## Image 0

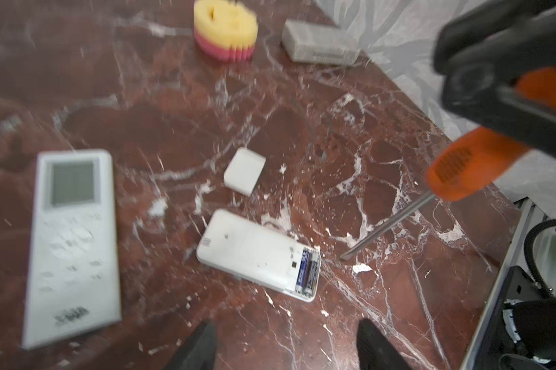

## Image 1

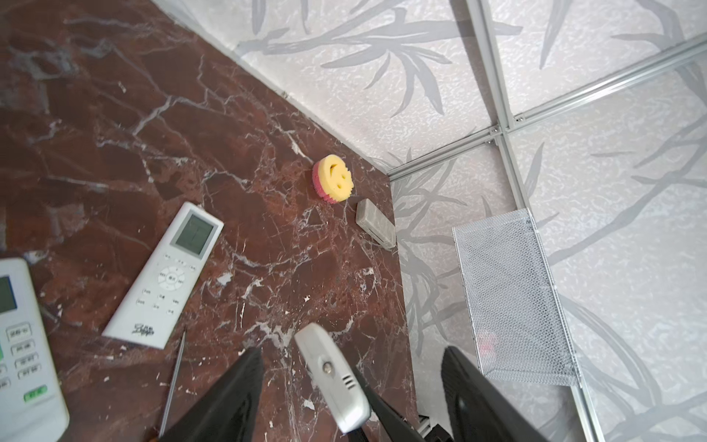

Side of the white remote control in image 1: left.
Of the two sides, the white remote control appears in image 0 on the left.
